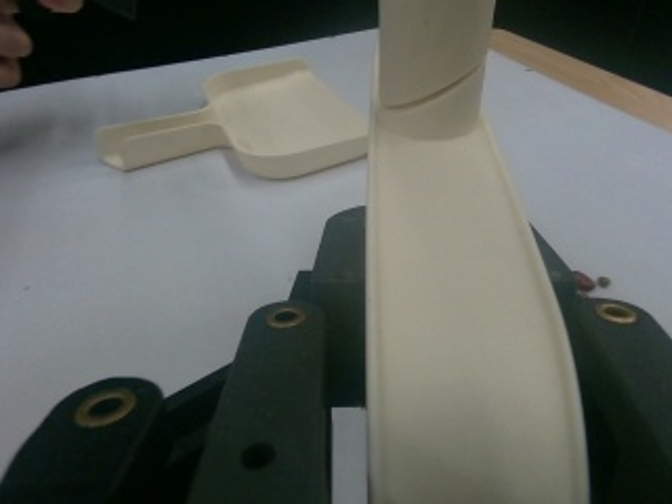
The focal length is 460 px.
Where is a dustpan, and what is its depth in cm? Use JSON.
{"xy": [274, 116], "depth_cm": 36.4}
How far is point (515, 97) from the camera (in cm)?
38.0
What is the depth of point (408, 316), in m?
0.07
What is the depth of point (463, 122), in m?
0.11
